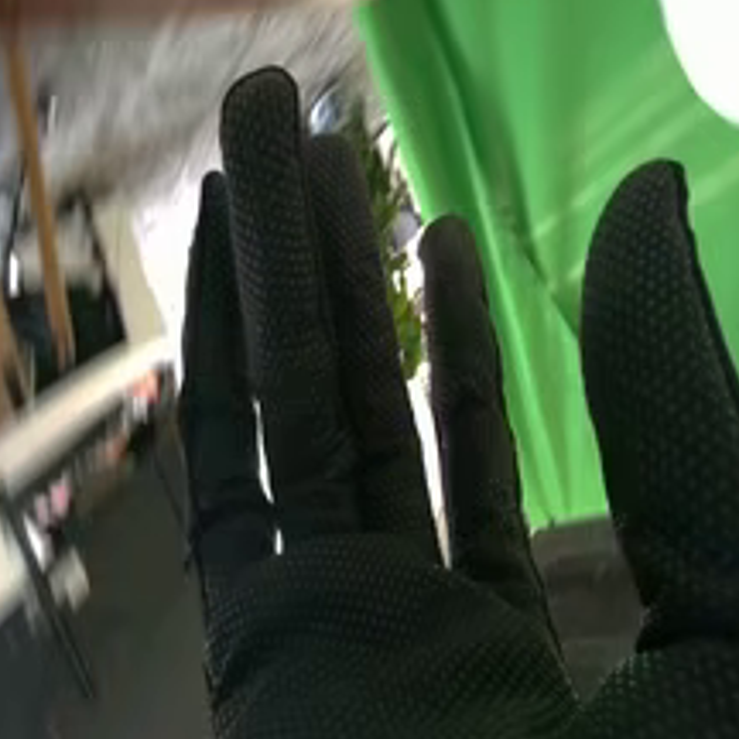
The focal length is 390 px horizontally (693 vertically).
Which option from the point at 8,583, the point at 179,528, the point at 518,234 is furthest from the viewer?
the point at 518,234

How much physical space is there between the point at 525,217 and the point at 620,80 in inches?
11.91

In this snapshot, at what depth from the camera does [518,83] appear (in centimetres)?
110.8

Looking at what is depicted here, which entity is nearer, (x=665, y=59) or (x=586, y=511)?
(x=665, y=59)

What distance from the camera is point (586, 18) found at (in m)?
1.005

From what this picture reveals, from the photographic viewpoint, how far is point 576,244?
3.718ft

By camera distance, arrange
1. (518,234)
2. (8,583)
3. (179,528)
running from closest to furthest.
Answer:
1. (8,583)
2. (179,528)
3. (518,234)

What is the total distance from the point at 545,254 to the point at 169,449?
42.33 inches

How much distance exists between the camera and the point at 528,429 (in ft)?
4.460

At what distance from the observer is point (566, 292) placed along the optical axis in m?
1.172

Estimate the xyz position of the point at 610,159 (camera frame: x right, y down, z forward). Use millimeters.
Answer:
(659, -324, 1048)

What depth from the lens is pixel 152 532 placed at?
783mm

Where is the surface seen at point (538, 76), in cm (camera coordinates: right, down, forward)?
(47.7, -46.4, 108.1)

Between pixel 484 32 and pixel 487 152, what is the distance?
0.629 ft

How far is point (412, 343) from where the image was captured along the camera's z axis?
2616mm

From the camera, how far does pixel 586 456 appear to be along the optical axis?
4.203ft

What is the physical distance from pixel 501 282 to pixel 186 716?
42.57 inches

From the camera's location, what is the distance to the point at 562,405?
4.199 ft

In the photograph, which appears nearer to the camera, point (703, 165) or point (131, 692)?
point (131, 692)

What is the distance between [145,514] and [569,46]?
1220 mm

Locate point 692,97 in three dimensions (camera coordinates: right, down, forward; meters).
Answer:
(0.794, -0.376, 0.940)

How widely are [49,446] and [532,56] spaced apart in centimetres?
120.2
